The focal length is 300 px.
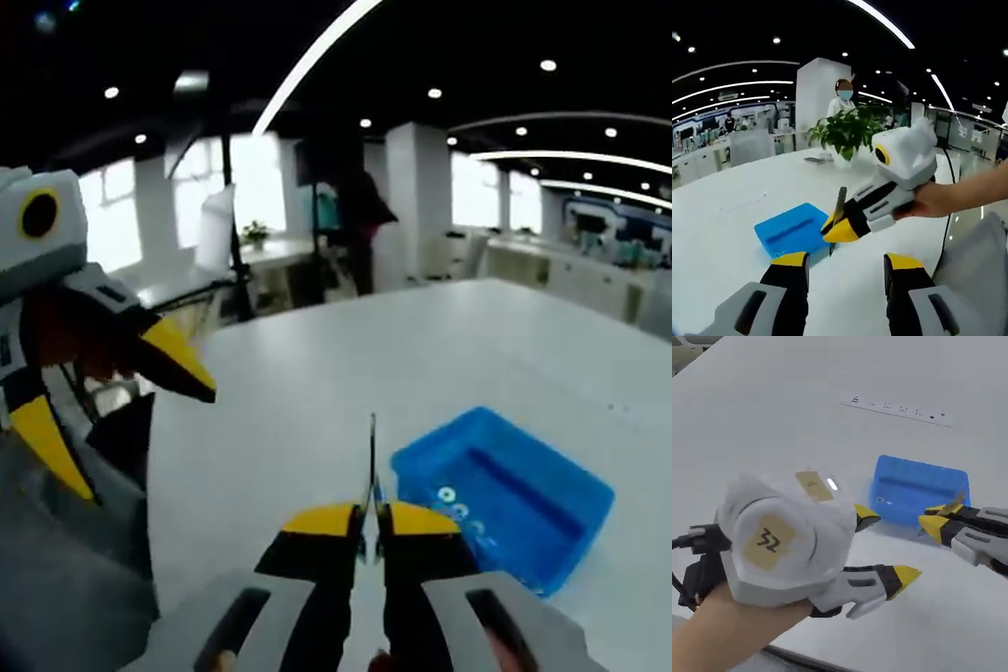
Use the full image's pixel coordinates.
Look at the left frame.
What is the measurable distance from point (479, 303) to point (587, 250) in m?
4.645

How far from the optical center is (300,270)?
270.8cm

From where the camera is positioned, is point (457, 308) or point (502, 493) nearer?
point (502, 493)

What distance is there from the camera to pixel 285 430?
0.349m

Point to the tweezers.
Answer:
(372, 461)

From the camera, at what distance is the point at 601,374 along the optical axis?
0.376m

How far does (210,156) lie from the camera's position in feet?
10.986

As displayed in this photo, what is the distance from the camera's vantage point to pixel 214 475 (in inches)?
11.09

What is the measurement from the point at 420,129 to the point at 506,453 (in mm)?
4170

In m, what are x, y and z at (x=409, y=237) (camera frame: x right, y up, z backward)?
(0.968, 1.354, -3.796)

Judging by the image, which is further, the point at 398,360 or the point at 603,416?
the point at 398,360

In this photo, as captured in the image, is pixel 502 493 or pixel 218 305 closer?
pixel 502 493

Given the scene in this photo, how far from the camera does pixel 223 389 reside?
1.465 feet

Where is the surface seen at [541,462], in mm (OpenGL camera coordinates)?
(187, -116, -208)

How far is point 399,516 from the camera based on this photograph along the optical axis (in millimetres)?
84

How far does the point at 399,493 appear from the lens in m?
0.234

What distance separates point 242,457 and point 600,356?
672 mm

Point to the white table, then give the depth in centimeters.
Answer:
[335, 370], 47.9 centimeters

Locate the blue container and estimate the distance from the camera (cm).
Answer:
[549,452], 20.1 cm

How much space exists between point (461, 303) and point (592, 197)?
6.011 metres
